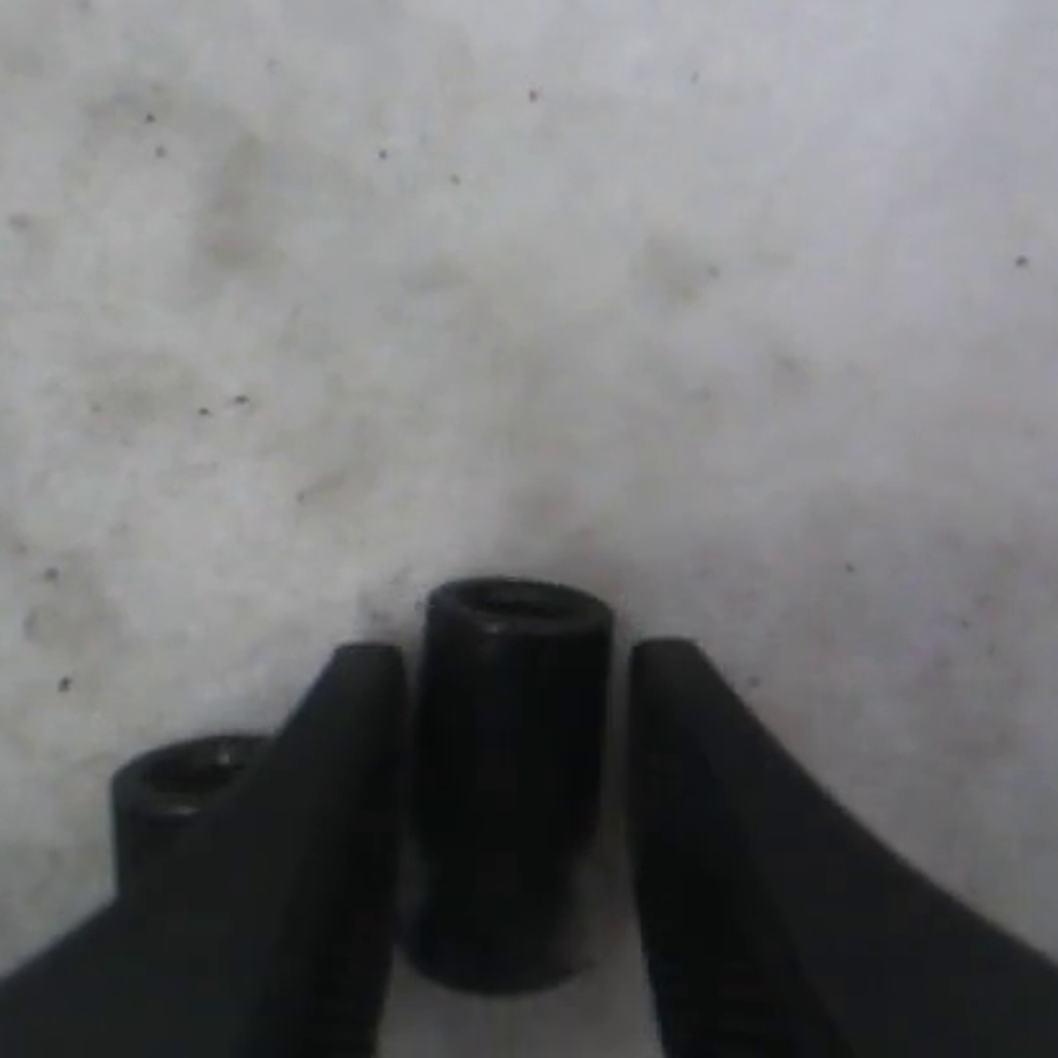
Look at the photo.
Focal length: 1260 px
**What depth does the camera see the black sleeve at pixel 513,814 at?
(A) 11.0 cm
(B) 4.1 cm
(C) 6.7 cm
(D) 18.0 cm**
A

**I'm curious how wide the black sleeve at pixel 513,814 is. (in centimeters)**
1.7 cm

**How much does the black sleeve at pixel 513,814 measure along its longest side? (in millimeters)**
36 mm

